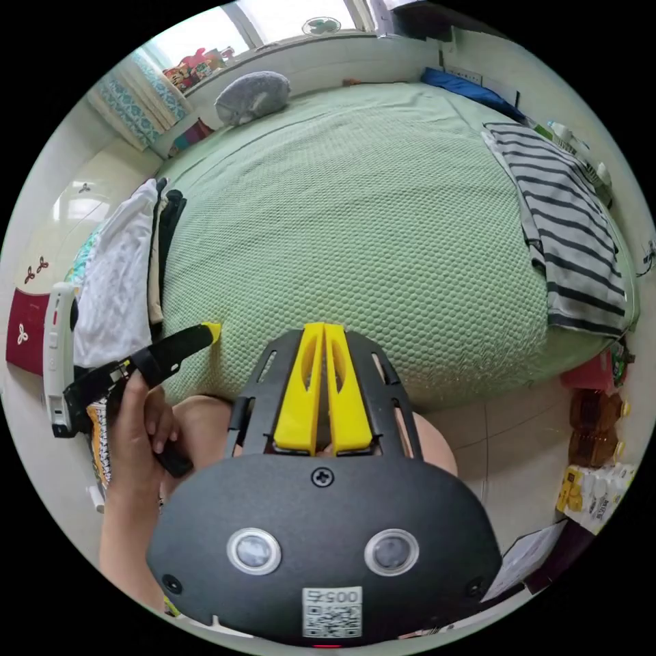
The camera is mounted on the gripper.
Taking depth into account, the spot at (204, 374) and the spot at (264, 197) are 27.4 centimetres apart.
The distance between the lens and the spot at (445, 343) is 14.5 centimetres.
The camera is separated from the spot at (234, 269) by 22.3 centimetres.
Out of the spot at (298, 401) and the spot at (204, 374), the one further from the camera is the spot at (204, 374).
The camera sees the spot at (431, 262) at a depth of 15.6 centimetres.
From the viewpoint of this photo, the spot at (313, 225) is 20.4 centimetres away.
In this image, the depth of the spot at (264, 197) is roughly 24.7 centimetres.
